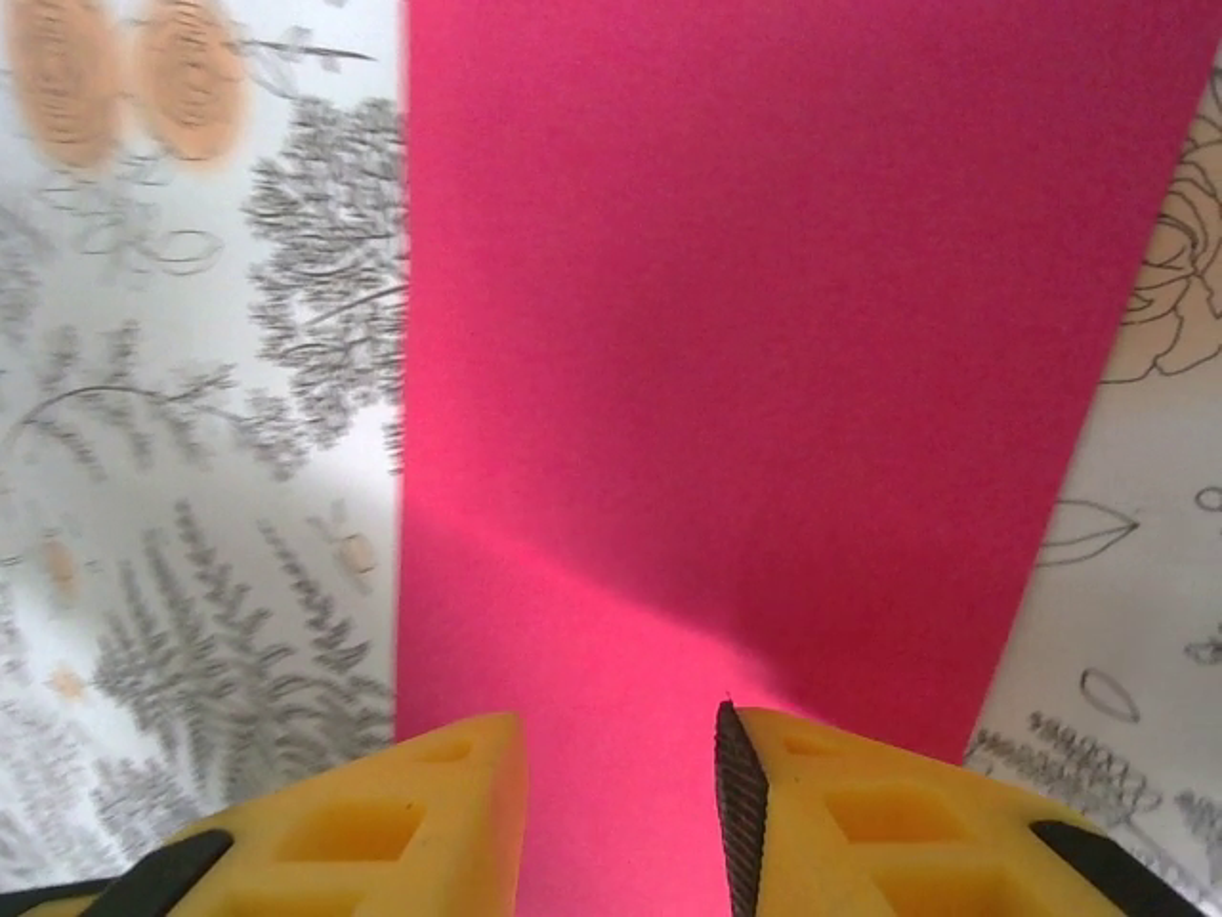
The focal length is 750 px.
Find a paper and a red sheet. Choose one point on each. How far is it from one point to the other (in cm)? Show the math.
Paper: pixel (205, 247), depth ≈ 14.1 cm
Red sheet: pixel (774, 268), depth ≈ 8.9 cm
Gap in the image plane ≈ 9.9 cm
Depth gap = 14.1 − 8.9 = 5.2 cm
Total distance = √(gap in the image plane² + depth gap²) = √(9.9² + 5.2²) = 11.2 cm
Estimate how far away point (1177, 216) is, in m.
0.069
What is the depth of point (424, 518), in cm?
12.9
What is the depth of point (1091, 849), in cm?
5.8
